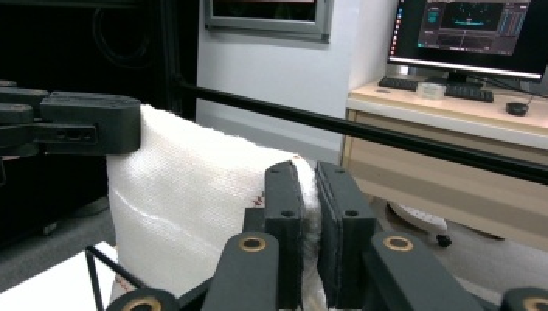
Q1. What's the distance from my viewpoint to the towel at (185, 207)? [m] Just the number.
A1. 0.15

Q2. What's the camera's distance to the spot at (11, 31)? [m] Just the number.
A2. 1.09

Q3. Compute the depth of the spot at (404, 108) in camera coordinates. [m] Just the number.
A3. 1.19

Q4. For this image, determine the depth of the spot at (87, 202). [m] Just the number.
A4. 1.69

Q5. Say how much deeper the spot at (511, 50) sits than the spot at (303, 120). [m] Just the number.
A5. 0.18

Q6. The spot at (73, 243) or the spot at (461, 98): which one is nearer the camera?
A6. spot at (461, 98)

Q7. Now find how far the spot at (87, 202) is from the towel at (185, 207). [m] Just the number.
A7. 1.79

